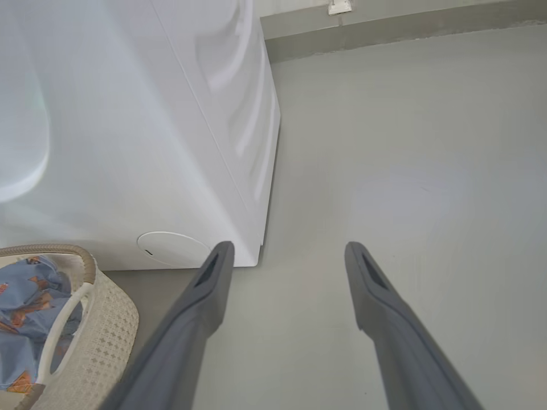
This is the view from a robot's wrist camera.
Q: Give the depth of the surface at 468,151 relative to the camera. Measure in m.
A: The surface at 468,151 sits about 0.471 m away.
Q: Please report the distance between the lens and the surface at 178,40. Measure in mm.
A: The depth is 233 mm.
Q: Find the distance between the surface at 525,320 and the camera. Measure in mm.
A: 301 mm.
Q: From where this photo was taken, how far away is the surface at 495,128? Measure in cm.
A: That's 48.8 cm.
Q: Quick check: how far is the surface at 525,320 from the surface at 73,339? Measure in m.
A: 0.500 m or so.
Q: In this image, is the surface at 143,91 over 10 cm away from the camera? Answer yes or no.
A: yes
